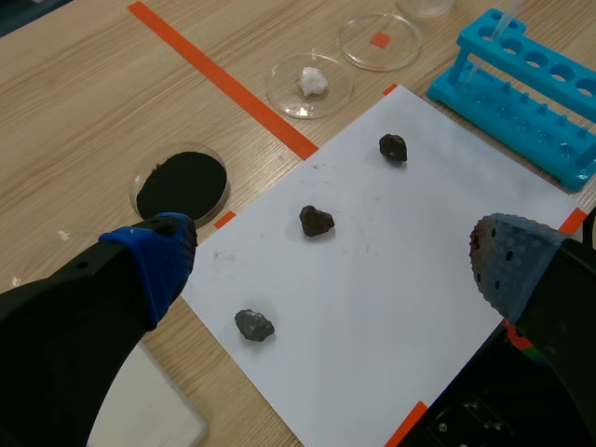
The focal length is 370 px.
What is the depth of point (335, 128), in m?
0.358
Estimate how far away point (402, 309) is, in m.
0.280
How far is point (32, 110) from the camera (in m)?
0.382
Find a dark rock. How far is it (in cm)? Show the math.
Location: (253, 325)
Opposite edges: (242, 310), (264, 339)
Size in the image = sqrt((264 - 242)^2 + (339 - 310)^2) = 36 px
Actual size ≈ 2.6 cm
Depth = focal length * actual size / size in the image = 370 * 2.6 / 36 = 26.7 cm
